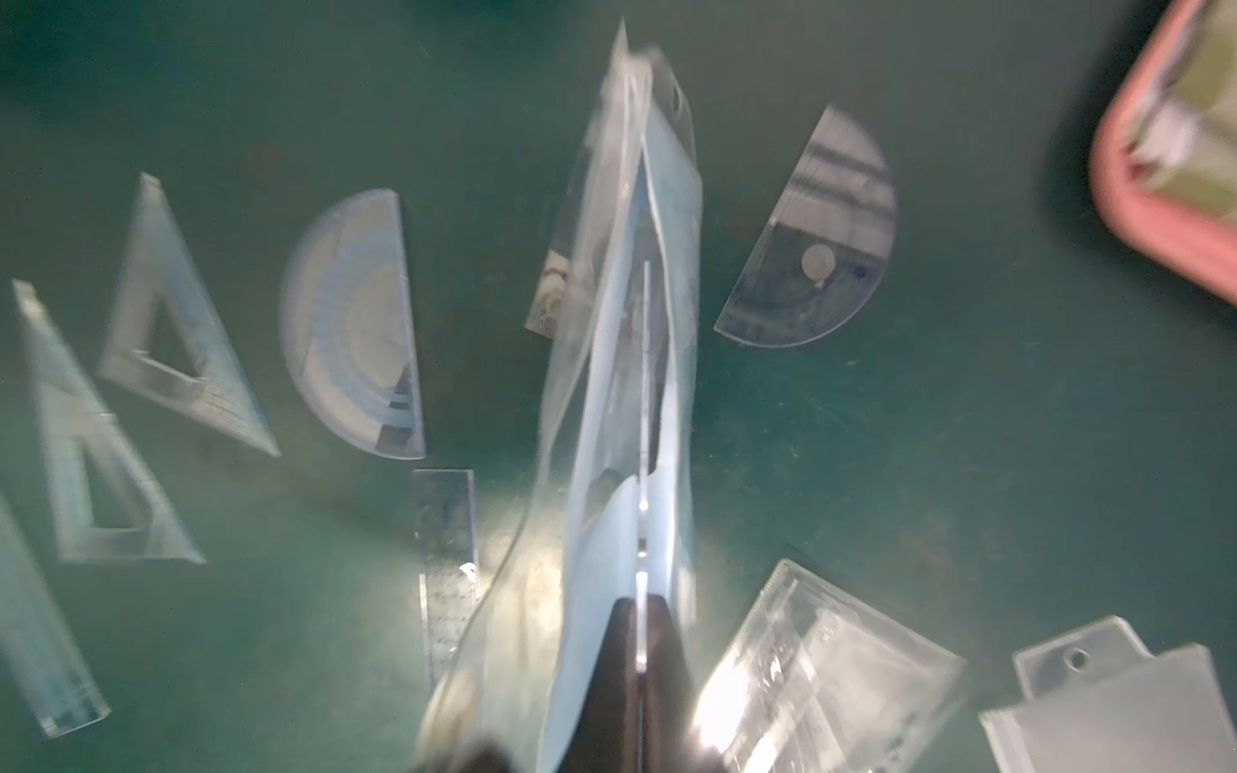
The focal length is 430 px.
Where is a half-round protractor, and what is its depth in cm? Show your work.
Pixel: (345, 315)
Edges: (282, 336), (412, 322)
Apparent span = √((412 − 282)² + (336 − 322)²) = 131 px
True span ≈ 6.0 cm
Depth = focal length × true span ÷ apparent span = 430 × 6.0 ÷ 131 = 19.7 cm
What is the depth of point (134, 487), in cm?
20.2
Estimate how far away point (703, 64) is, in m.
0.169
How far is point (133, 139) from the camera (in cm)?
18.7
